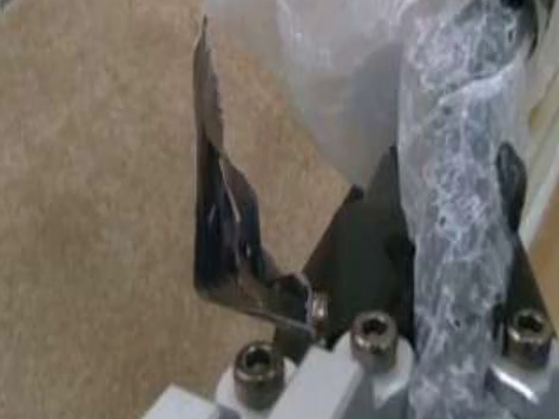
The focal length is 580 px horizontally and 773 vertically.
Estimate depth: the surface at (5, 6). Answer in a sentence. That's 532 mm.
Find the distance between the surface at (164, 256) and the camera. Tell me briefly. Roughly 441 mm.
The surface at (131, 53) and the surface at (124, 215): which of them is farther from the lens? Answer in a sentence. The surface at (131, 53) is deeper.
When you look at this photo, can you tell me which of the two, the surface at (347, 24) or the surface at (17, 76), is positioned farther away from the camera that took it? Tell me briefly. Looks like the surface at (17, 76).
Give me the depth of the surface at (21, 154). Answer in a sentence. The depth is 466 mm.
